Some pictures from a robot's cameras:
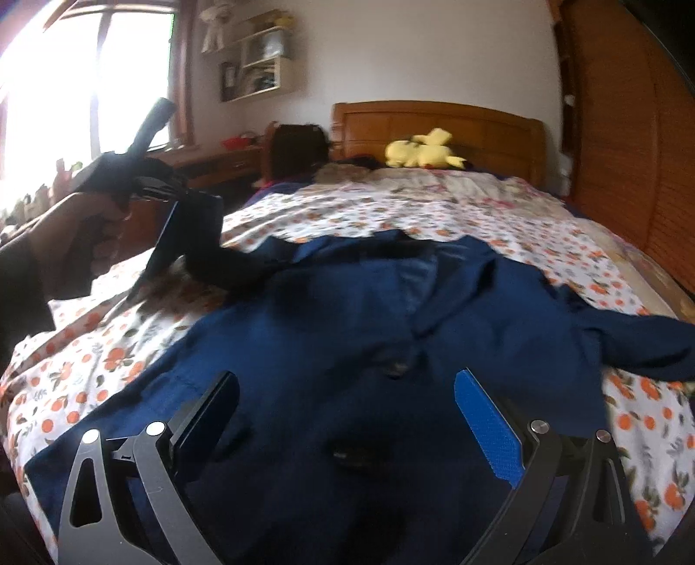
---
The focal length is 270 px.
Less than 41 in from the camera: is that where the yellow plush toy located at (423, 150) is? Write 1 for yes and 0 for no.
0

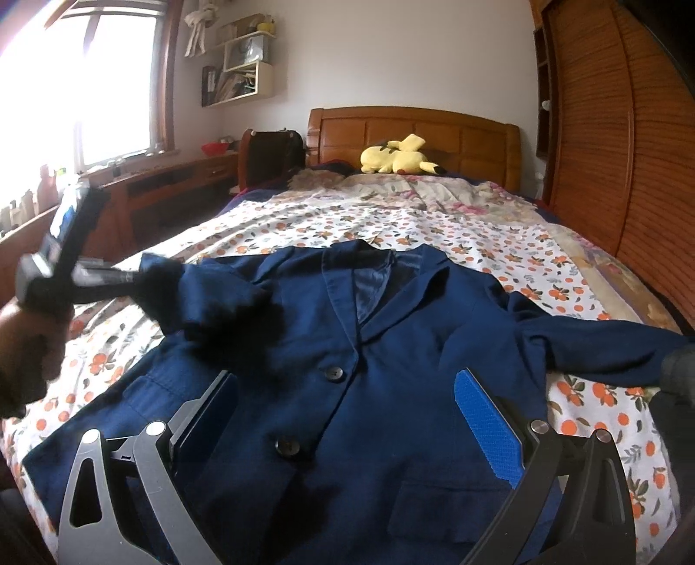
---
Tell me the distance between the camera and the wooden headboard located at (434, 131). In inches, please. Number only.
56.8

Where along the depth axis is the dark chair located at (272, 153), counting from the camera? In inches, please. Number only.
50.8

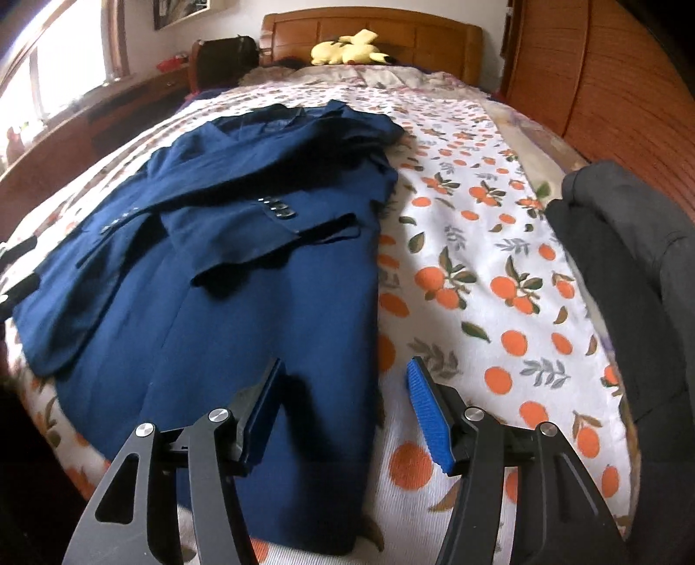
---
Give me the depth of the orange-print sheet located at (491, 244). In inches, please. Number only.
9.0

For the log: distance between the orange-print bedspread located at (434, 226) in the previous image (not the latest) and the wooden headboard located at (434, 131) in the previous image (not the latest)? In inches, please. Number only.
45.0

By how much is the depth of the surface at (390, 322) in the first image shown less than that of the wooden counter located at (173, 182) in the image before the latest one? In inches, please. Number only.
34.8

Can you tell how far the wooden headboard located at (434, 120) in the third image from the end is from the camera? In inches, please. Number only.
55.0

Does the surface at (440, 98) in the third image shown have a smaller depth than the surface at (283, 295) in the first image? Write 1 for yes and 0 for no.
0

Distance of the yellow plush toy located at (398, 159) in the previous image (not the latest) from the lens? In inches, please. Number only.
55.8

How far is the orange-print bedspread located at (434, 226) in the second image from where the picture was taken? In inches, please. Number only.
30.2

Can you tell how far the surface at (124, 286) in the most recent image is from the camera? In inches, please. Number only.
6.6

